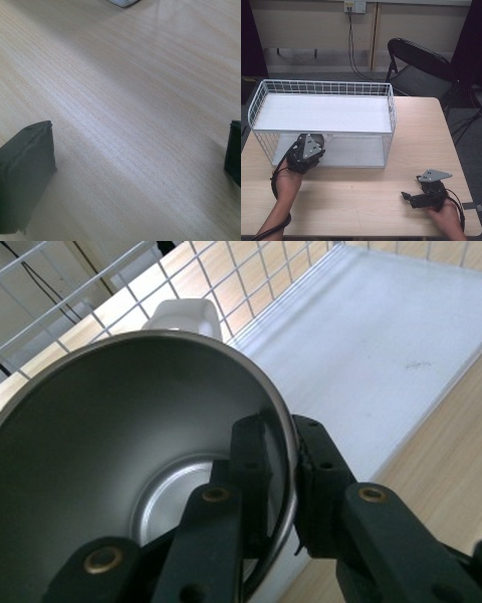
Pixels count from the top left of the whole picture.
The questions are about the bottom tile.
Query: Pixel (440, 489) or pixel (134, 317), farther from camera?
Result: Pixel (134, 317).
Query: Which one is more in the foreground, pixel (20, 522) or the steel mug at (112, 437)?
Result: Pixel (20, 522).
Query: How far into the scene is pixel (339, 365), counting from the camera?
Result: 22.0 cm.
